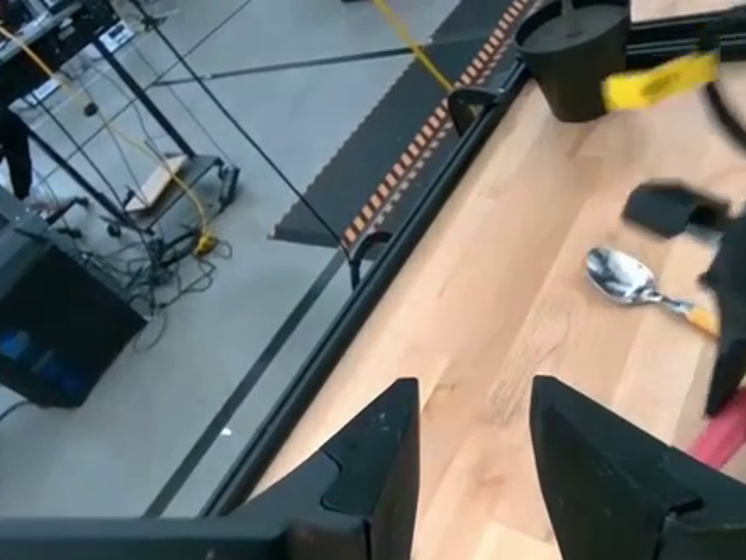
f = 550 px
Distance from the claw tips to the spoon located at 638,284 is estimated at 35.7 centimetres.
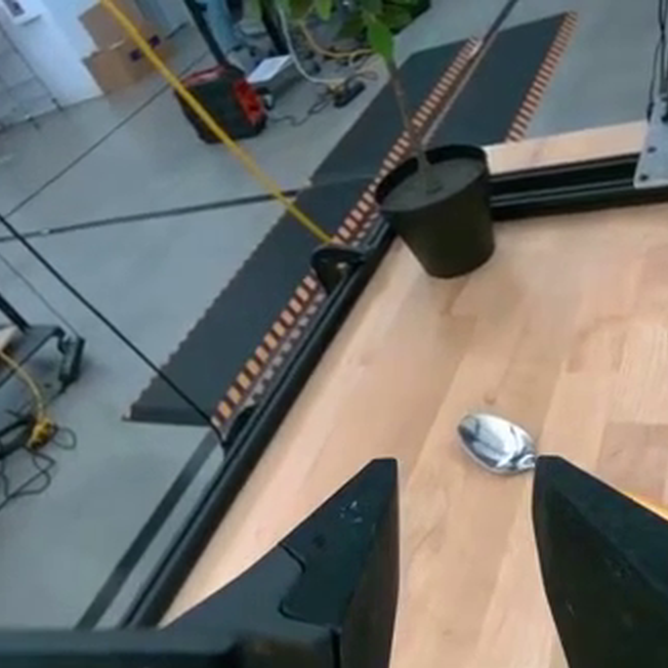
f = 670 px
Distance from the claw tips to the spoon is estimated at 38.4 centimetres.
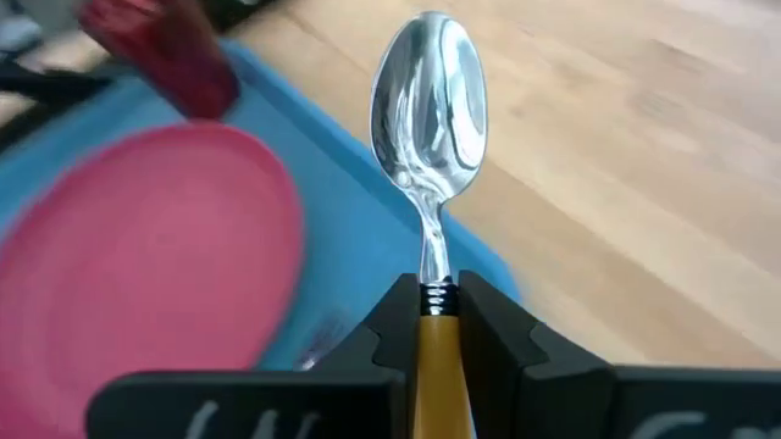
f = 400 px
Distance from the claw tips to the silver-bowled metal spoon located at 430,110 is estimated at 5.1 centimetres.
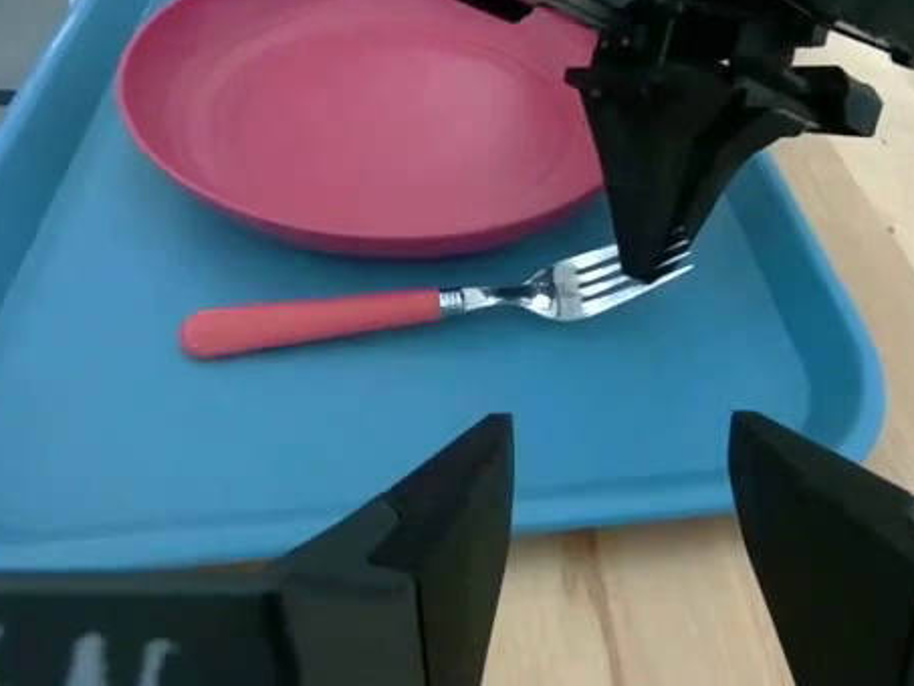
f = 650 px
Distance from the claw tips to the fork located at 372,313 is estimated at 16.3 centimetres.
